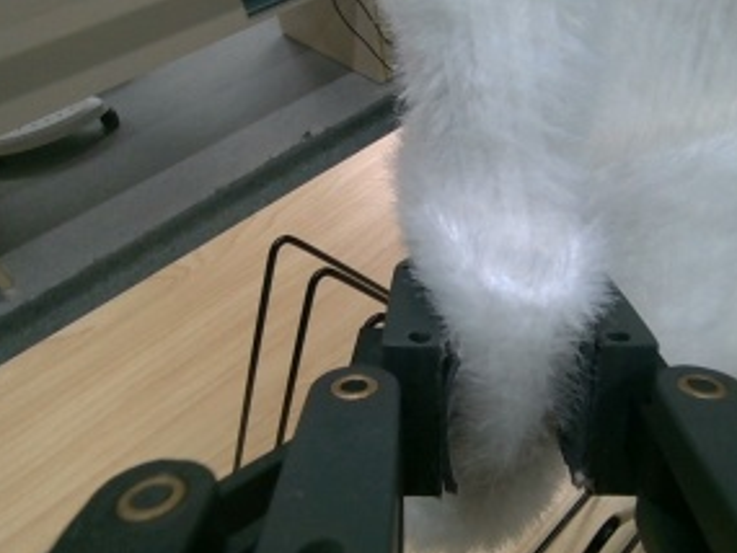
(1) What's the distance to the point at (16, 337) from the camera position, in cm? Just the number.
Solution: 131.8
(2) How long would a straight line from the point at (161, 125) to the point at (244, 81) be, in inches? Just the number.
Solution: 11.8
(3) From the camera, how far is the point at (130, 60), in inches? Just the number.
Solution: 51.0
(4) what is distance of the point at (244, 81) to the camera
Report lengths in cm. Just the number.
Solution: 185.0
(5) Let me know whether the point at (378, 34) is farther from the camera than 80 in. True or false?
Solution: False.
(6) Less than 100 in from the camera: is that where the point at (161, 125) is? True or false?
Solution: True.
